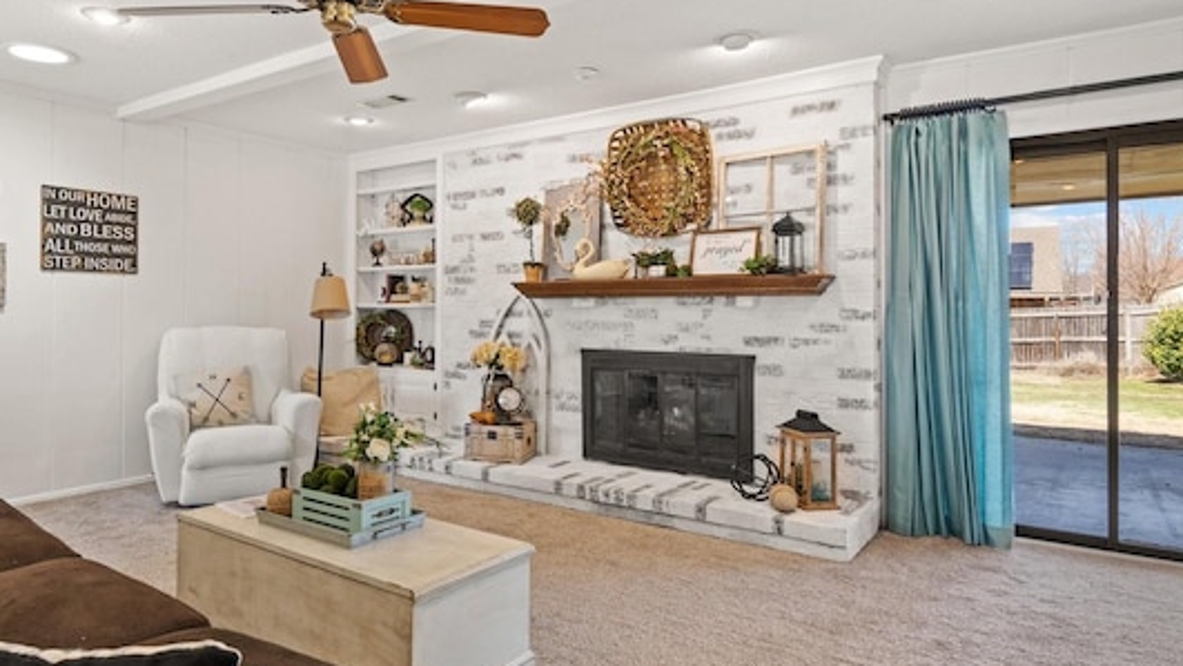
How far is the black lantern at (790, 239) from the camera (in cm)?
427.0
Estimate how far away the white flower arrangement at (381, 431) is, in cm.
249.6
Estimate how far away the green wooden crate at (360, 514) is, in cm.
241.8
